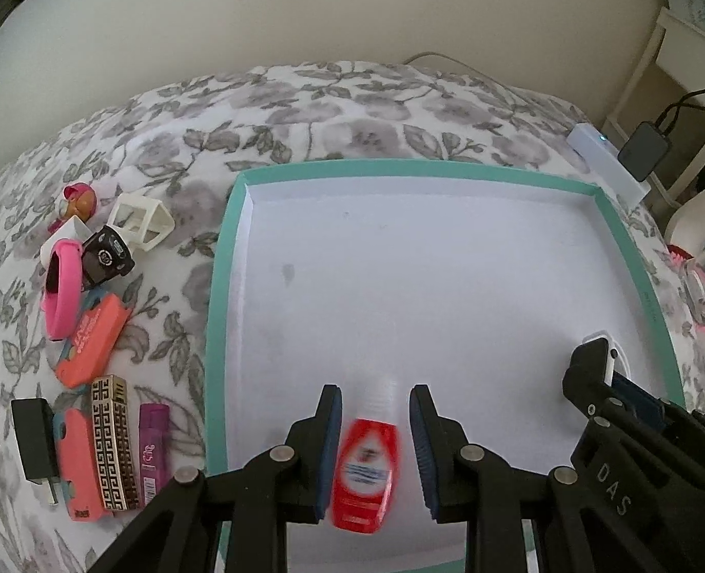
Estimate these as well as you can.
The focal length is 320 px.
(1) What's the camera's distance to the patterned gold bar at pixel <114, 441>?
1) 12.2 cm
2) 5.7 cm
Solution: 1)
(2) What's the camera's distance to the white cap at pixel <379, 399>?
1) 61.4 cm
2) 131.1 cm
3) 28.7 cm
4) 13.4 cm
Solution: 4)
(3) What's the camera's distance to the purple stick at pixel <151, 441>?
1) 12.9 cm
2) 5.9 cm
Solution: 1)
